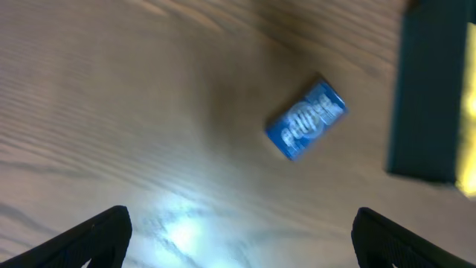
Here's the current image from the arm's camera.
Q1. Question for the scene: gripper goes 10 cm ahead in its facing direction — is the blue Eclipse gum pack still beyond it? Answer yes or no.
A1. yes

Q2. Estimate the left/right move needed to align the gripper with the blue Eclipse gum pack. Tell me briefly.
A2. Just about 7 cm right.

